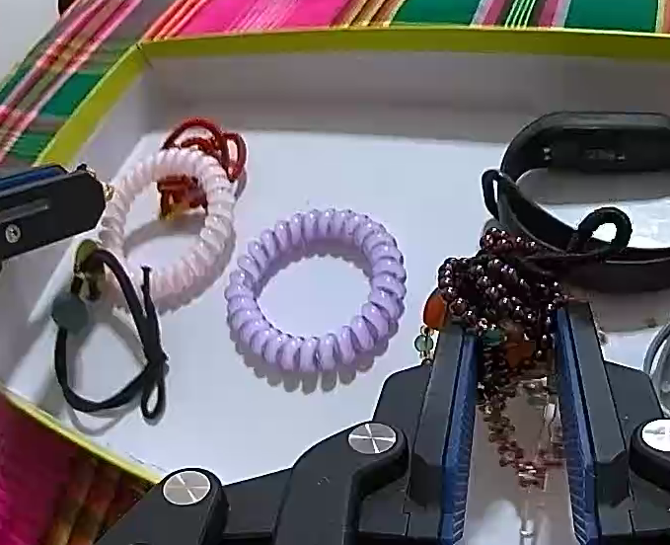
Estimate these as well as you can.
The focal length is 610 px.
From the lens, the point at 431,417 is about 8.9 cm away.
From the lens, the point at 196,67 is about 23.8 cm away.
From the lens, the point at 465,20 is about 23.4 cm away.
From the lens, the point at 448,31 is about 18.2 cm away.
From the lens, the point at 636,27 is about 19.9 cm away.
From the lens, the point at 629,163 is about 15.8 cm away.
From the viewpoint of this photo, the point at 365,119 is 21.2 cm away.
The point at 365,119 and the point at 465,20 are 6.9 cm apart.
